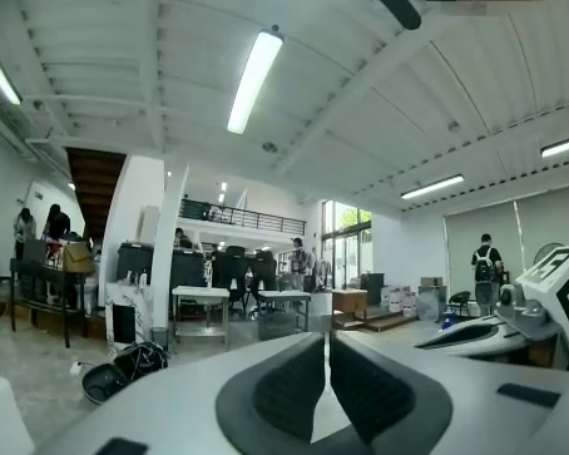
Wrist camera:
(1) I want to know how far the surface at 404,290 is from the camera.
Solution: 4.365 meters
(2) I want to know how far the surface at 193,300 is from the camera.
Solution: 2.823 meters
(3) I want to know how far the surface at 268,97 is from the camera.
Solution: 2.120 meters
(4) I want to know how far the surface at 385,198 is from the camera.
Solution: 4.547 meters
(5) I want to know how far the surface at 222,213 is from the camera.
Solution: 10.005 meters
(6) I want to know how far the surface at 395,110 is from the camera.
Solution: 1.927 meters
